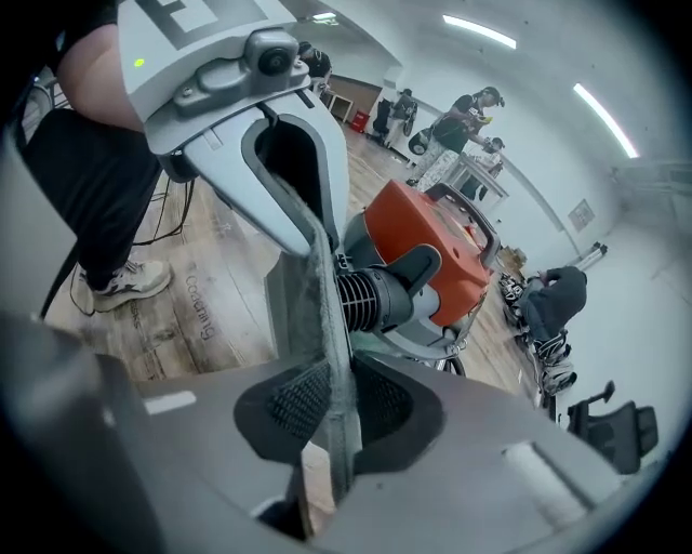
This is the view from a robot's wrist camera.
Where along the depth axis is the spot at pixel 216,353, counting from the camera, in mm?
328 millimeters
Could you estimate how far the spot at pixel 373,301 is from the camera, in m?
0.131 meters
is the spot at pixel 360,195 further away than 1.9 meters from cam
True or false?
false
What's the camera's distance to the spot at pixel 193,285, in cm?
38.3 centimeters
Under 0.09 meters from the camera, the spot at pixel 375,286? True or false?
false
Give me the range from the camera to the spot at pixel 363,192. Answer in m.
1.197 meters
